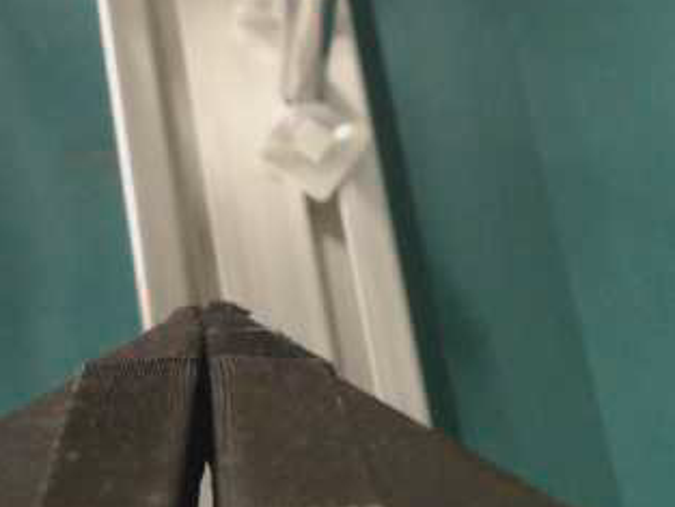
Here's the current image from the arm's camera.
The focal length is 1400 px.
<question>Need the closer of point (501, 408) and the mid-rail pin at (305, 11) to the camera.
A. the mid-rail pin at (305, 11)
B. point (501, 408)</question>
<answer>A.</answer>
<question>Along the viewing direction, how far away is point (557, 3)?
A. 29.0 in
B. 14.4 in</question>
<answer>B.</answer>
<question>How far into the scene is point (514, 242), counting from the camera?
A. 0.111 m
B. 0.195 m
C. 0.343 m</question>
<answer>C.</answer>
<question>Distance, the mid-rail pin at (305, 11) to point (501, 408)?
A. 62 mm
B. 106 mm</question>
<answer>B.</answer>
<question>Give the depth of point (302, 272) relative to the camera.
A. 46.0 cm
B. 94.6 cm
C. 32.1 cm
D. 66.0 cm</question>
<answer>C.</answer>
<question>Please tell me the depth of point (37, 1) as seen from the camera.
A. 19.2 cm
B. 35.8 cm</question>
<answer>B.</answer>
